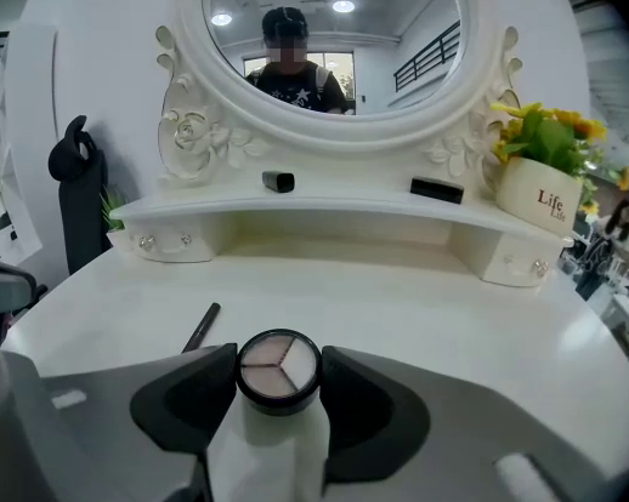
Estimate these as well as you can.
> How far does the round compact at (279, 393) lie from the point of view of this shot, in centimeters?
The depth is 7.7cm.
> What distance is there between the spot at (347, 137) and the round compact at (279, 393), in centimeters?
Somewhere around 28.3cm.
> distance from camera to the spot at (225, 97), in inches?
Estimated at 8.1in.
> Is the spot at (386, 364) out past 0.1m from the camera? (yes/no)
no
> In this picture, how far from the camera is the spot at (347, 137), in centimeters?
Estimated at 23.2cm.
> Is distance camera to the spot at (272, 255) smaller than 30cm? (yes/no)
yes
